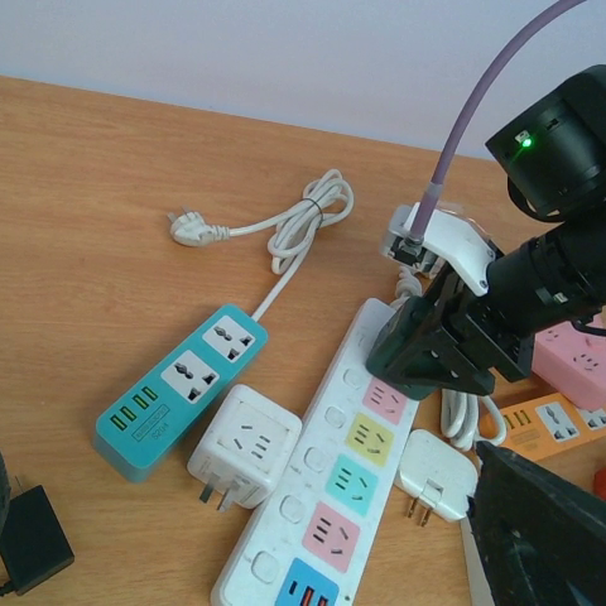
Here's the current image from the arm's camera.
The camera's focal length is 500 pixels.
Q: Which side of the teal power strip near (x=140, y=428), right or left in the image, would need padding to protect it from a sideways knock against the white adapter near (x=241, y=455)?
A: right
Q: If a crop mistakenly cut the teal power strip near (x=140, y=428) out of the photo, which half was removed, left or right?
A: left
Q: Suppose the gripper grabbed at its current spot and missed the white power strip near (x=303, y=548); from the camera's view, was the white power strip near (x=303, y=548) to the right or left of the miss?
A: right
